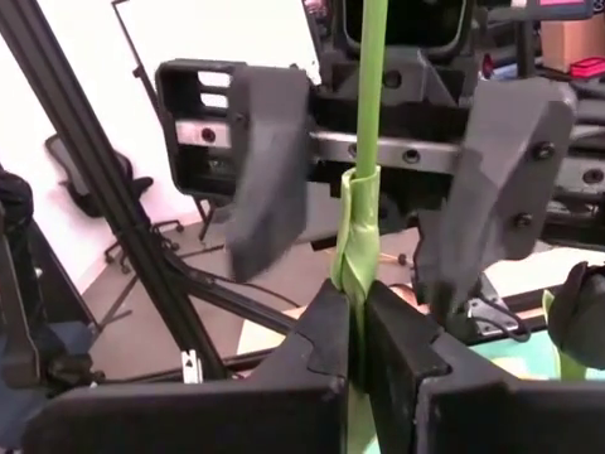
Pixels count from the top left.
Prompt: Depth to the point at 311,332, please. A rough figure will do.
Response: about 3 in

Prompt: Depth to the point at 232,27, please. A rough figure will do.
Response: about 116 in

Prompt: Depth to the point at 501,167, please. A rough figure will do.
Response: about 4 in

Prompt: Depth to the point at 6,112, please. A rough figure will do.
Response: about 108 in

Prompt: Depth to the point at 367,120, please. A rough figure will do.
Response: about 4 in

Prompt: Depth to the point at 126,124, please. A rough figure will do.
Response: about 136 in

